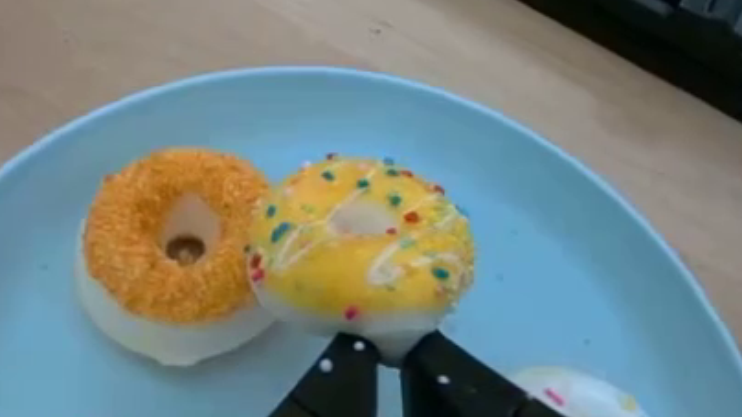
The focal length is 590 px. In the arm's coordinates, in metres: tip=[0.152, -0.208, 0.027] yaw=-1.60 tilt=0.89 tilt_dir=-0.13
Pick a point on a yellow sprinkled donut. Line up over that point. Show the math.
Yellow sprinkled donut: pixel (362, 245)
Going straight down, the gripper lands at: (388, 350)
Offset right in the image ≈ -0.007 m
Offset up in the image ≈ 0.012 m
Image right, in the arm's axes = (cos(yaw), sin(yaw)) = (cos(-1.60), sin(-1.60)) = (-0.029, -1.000)
Image up, in the arm's axes = (-sin(yaw), cos(yaw)) = (1.000, -0.029)
Move = offset right · image right + offset up · image up = -0.007 · (-0.029, -1.000) + 0.012 · (1.000, -0.029) = (0.012, 0.007) m
Goal = tip + move = (0.152, -0.208) + (0.012, 0.007) = (0.164, -0.201) m
Distance to move = √(0.012² + 0.007²) = 0.014 m
Lined up before the move (within 0.02 m)? 0.014 < 0.02, so yes
